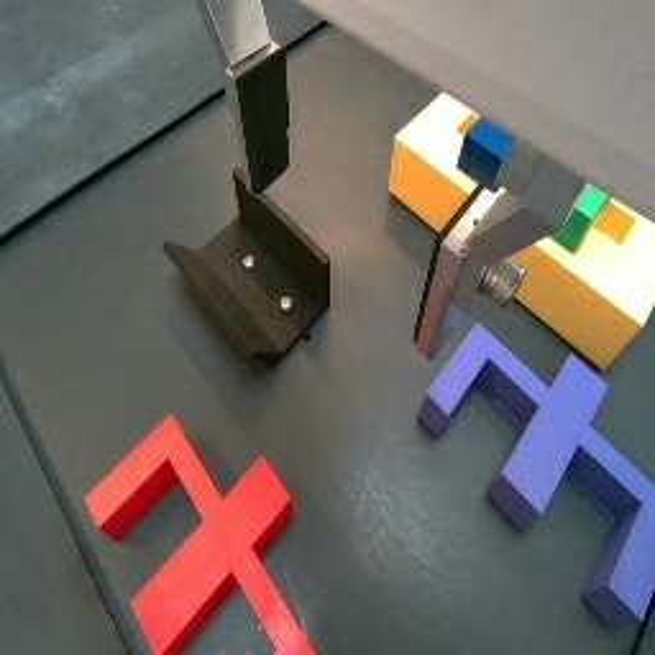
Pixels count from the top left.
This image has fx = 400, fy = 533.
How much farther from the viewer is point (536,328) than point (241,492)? 9 cm
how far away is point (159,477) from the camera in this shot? 27 cm
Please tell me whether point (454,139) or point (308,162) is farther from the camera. Point (308,162)
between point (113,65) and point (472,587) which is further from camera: Point (113,65)
